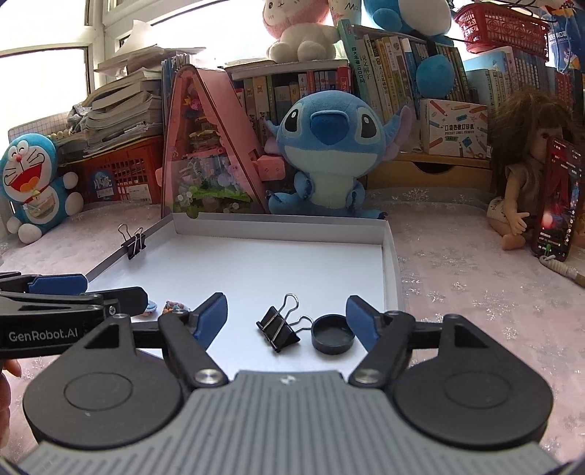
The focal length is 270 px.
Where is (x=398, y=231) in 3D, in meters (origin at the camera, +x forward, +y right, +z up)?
(0.344, 0.146, 0.001)

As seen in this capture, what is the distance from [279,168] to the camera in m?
0.38

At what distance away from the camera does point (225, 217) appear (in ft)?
1.17

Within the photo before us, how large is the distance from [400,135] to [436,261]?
204mm

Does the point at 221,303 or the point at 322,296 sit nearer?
the point at 221,303

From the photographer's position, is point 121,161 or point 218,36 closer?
point 121,161

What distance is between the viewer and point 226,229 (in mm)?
358

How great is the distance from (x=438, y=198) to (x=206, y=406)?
1.451 feet

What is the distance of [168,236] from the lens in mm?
364

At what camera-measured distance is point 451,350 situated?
6.1 centimetres

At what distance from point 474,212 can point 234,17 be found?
69.2 centimetres

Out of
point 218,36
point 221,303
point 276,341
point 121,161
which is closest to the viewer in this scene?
point 221,303

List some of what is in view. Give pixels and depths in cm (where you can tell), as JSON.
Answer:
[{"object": "lid", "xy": [389, 251], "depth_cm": 26.2}, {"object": "black binder clip", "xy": [278, 329], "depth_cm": 19.2}, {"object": "doll", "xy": [527, 175]}, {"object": "phone", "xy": [557, 204]}, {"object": "round black cap", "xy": [332, 334], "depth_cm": 19.2}, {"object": "Stitch plush", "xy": [325, 154], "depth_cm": 32.2}]

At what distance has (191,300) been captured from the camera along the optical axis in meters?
0.25

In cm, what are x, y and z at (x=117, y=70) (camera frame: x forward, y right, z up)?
(44.6, -38.8, 36.7)

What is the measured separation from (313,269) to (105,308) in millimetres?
206

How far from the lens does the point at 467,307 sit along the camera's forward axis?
20.6 cm

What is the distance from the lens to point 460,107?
1.158 ft
